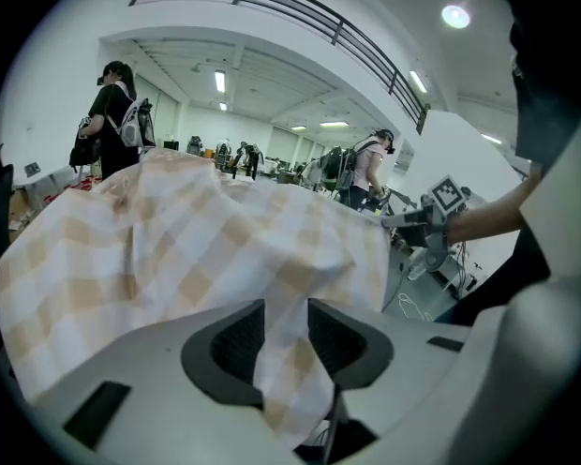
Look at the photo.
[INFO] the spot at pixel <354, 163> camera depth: 113.8 centimetres.
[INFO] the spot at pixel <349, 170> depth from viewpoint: 115.3 centimetres.
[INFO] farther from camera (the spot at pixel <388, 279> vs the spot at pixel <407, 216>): The spot at pixel <388, 279>.
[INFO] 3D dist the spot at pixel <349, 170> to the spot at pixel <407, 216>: 106.7 centimetres.
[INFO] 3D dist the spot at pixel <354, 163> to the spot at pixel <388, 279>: 159.7 centimetres.
